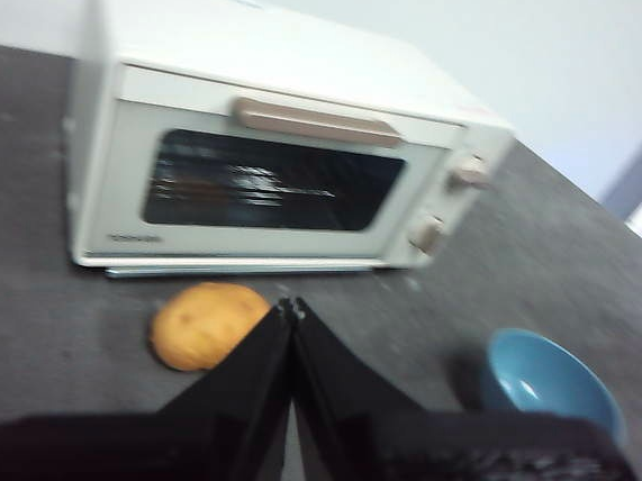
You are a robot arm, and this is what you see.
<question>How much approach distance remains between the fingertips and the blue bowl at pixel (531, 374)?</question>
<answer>Something like 30 centimetres.</answer>
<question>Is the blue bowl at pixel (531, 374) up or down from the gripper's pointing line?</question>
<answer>Shift down.</answer>
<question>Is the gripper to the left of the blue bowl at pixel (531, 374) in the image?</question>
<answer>Yes</answer>
